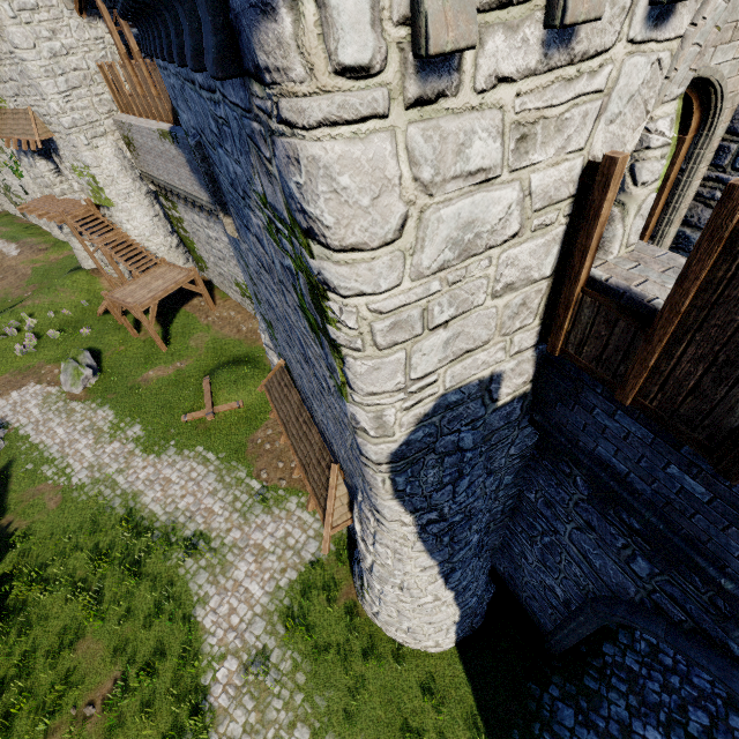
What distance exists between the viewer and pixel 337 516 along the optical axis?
8.87 meters

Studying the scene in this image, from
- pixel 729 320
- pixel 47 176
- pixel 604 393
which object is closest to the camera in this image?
pixel 729 320

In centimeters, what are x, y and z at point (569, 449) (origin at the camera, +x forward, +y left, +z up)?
(535, -290, -116)

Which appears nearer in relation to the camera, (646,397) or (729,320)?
(729,320)

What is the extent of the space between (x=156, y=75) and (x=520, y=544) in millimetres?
20969

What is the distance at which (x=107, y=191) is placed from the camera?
69.7 ft

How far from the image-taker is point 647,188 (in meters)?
3.62

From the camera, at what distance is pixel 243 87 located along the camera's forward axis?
8.97 feet

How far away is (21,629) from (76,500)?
4.60 metres

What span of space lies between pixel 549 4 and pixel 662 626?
26.2ft

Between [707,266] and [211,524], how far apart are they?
51.5ft

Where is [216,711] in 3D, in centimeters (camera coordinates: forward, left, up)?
(1026, 425, -950)

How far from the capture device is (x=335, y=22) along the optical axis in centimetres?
192

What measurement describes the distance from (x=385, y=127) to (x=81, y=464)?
20544mm

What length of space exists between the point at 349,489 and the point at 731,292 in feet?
27.0

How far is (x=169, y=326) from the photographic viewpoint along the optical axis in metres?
23.2

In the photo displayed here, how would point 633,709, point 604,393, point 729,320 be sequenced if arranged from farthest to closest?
point 633,709 > point 604,393 > point 729,320

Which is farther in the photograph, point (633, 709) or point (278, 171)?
point (633, 709)

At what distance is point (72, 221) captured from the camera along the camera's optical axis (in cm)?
2192

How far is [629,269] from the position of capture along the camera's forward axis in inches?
154

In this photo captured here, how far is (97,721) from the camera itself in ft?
34.2

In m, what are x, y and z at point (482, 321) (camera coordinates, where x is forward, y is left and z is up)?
(3.98, -1.21, 0.52)
